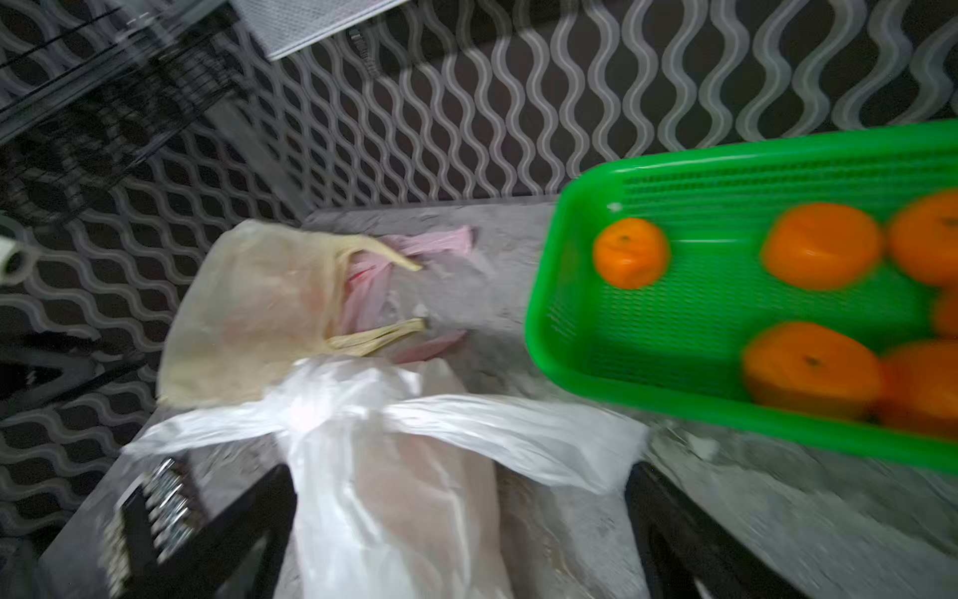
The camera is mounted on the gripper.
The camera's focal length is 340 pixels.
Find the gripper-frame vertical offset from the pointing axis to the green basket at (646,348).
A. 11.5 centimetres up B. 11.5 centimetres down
B.
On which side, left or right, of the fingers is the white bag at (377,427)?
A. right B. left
B.
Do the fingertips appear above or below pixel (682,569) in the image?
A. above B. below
A.
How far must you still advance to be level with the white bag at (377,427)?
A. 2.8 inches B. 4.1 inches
B.
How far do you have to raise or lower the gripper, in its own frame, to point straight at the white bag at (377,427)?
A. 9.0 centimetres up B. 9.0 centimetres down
B.
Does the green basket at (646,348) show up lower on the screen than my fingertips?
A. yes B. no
B.
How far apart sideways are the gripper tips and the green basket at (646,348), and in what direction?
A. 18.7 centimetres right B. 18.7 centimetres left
A.
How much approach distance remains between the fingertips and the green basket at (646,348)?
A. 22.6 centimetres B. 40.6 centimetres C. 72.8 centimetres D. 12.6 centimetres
A.
